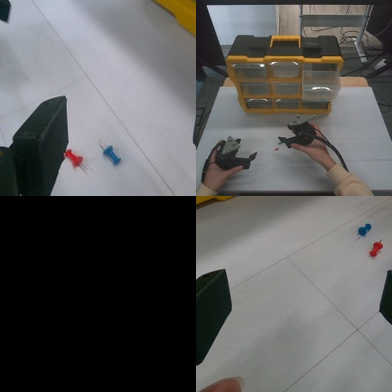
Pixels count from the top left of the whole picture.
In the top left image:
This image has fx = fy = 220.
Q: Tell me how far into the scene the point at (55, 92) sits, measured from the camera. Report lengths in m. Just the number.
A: 0.220
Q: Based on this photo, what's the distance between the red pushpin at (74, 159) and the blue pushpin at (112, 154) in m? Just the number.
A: 0.029
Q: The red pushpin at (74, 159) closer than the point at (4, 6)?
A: Yes.
